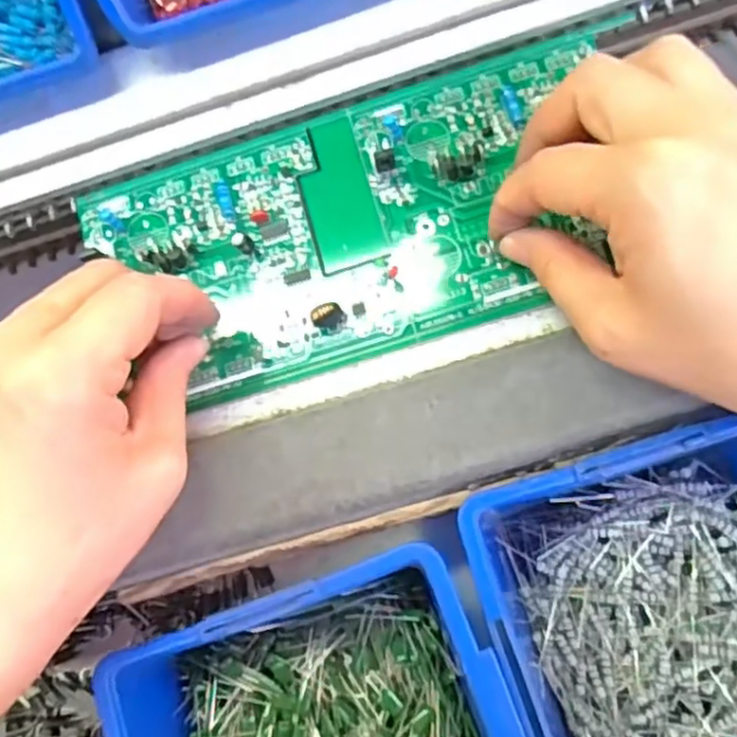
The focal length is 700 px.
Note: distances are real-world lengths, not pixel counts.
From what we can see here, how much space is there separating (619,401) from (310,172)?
13.8cm

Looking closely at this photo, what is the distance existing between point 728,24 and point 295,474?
0.253m

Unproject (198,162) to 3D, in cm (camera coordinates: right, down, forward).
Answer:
(-6.5, -7.9, 26.9)

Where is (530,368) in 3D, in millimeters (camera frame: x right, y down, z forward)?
(53, 0, 226)

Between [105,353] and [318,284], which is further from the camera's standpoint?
[318,284]

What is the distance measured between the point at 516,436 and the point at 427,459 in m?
0.029

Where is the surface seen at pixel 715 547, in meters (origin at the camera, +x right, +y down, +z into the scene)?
(0.119, 0.061, 0.240)

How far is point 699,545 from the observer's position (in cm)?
24.2

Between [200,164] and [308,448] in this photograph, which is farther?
[200,164]

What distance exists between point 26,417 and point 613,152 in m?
0.164

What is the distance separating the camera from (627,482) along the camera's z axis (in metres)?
0.247

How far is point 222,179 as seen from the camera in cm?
26.7

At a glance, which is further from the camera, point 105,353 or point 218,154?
point 218,154

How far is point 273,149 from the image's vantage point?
0.874 ft

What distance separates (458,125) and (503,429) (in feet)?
0.377

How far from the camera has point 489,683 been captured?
0.211 m

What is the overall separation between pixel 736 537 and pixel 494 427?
94 mm

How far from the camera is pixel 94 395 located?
18.4cm

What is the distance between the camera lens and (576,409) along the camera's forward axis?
22.3 centimetres

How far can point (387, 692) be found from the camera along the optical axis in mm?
249

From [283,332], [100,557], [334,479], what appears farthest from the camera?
[283,332]

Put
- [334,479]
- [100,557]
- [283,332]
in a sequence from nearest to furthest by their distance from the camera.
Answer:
[100,557] → [334,479] → [283,332]

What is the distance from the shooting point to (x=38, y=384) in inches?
6.82
